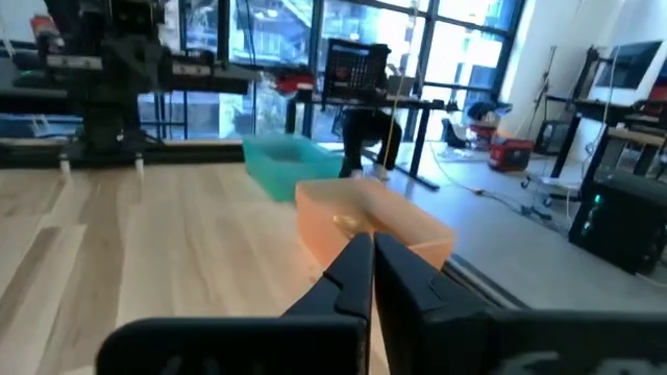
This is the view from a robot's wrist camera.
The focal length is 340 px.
What is the distance between the camera and point (454,25) in feet? Use a full sentence.

Point (454,25) appears at a camera distance of 14.5 ft.

Compare the depth of point (313,132) and point (264,330). Which is farther? Use a full sentence.

Between point (264,330) and point (313,132), the one that lies farther from the camera is point (313,132).

What's the depth of point (564,196) in this frame in feet? Use a full sentence.

In this image, the depth of point (564,196) is roughly 10.4 ft.

